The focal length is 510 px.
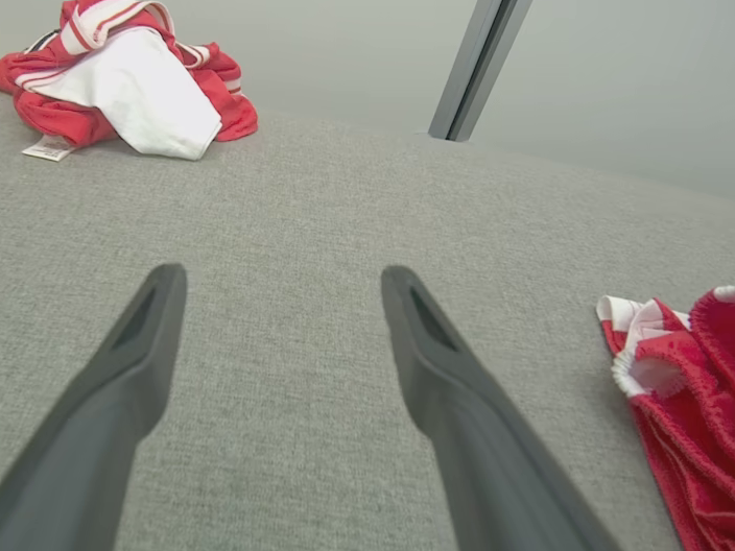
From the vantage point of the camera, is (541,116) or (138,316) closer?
(138,316)

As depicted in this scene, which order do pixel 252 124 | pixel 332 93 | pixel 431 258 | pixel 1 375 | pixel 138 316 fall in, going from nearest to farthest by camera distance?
1. pixel 138 316
2. pixel 1 375
3. pixel 431 258
4. pixel 252 124
5. pixel 332 93

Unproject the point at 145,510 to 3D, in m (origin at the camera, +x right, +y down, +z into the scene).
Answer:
(-0.075, 0.080, 0.168)

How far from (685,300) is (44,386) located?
1.149 ft

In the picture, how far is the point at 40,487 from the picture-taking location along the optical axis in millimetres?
57

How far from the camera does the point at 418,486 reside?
0.200 metres

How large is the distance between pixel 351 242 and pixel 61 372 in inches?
6.41

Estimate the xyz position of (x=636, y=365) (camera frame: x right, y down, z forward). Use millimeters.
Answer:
(115, 39, 238)

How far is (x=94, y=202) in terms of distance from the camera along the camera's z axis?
26.8 centimetres

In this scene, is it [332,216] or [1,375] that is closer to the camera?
[1,375]

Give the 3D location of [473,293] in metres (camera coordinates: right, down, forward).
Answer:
(0.056, 0.009, 0.286)

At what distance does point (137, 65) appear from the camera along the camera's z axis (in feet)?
1.004

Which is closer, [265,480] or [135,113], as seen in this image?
[265,480]

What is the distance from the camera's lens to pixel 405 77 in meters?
0.701

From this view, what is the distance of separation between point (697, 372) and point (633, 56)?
610 millimetres

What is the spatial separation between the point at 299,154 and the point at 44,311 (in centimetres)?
20.9

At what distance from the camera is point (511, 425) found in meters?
0.074

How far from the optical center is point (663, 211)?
1.422ft

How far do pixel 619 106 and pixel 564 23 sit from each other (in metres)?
0.152

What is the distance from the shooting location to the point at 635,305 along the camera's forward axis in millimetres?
291

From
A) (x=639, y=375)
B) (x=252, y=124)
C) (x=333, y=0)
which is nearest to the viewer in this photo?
(x=639, y=375)

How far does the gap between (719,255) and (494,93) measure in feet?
1.373

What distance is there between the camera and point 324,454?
198 mm
